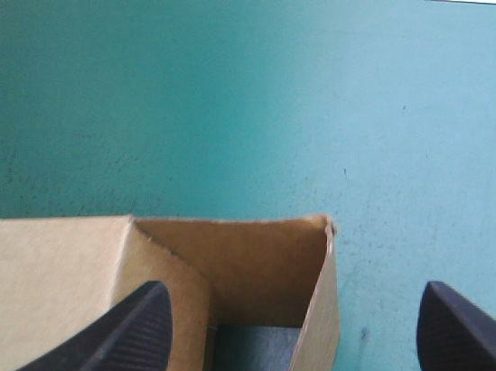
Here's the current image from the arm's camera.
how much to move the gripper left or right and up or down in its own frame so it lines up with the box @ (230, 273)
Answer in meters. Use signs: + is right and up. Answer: -0.039, -0.077
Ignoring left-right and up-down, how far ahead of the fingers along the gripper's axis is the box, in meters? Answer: 0.152
